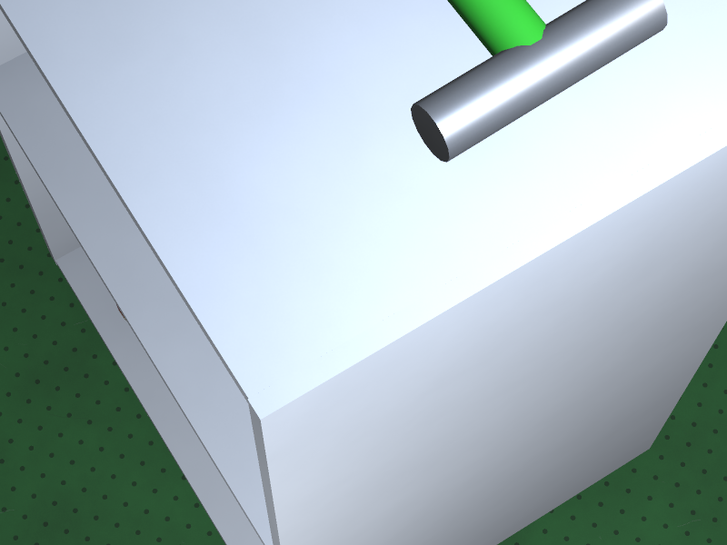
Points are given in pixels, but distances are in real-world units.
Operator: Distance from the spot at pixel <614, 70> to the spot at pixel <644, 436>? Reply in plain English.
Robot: The spot at pixel <614, 70> lies at a distance from the spot at pixel <644, 436> of about 536 mm.
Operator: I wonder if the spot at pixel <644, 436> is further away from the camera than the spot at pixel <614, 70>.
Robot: Yes.
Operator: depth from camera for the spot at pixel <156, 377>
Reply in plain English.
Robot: The camera is separated from the spot at pixel <156, 377> by 1236 mm.
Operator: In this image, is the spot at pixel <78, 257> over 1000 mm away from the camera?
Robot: Yes.
